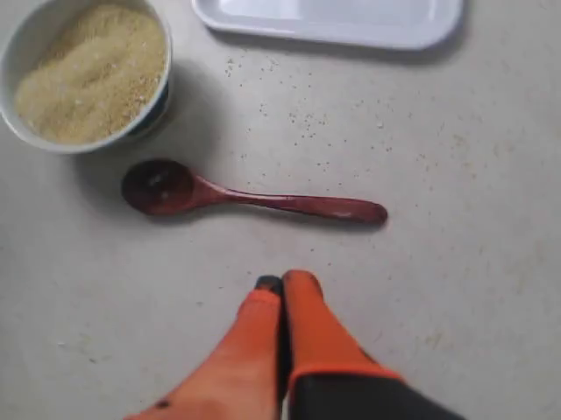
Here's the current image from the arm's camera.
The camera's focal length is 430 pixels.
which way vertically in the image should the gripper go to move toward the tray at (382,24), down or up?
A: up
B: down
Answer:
A: up
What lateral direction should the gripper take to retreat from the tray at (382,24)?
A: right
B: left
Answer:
B: left
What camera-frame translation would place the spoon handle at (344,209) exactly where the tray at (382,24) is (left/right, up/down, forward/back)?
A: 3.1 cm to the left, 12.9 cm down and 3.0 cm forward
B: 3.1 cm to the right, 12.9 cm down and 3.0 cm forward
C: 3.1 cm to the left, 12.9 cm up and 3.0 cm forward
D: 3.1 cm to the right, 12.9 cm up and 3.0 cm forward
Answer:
D: 3.1 cm to the right, 12.9 cm up and 3.0 cm forward
